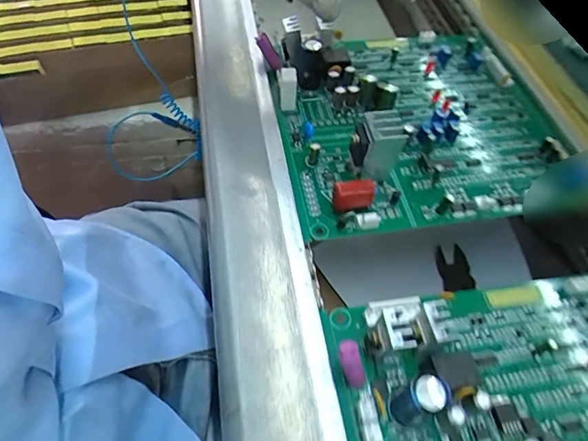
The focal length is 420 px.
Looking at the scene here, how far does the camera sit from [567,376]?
191 mm

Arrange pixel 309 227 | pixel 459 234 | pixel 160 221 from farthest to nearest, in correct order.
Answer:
pixel 160 221 > pixel 459 234 > pixel 309 227

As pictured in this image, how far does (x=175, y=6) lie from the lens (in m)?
0.66

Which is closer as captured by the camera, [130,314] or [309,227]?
[309,227]

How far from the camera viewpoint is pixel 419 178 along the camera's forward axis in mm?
256

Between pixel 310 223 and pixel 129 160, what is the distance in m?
0.51

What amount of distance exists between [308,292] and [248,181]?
7.3 cm

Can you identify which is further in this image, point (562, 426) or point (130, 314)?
point (130, 314)

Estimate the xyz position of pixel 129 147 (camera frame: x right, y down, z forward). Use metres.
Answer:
(-0.252, -0.111, 0.637)

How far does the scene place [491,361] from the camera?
19.5 centimetres

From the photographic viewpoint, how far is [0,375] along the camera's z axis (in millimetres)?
177

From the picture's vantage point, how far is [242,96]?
27.5 centimetres

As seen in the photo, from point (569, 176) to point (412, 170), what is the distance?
0.10 meters

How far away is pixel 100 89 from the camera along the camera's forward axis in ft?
1.89

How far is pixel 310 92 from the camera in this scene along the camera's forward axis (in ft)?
0.97

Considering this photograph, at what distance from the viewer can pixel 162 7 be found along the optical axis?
65.7cm

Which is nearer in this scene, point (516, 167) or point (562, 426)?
point (562, 426)

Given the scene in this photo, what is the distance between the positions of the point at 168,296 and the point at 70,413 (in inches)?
4.69

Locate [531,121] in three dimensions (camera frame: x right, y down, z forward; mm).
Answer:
(167, -69, 293)

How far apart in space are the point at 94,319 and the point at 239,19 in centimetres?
24.2

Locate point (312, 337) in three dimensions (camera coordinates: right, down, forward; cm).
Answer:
(0.8, 5.2, 18.7)

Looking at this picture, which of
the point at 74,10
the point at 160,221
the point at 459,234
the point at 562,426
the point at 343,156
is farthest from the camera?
the point at 74,10

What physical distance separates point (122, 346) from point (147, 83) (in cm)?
41.2
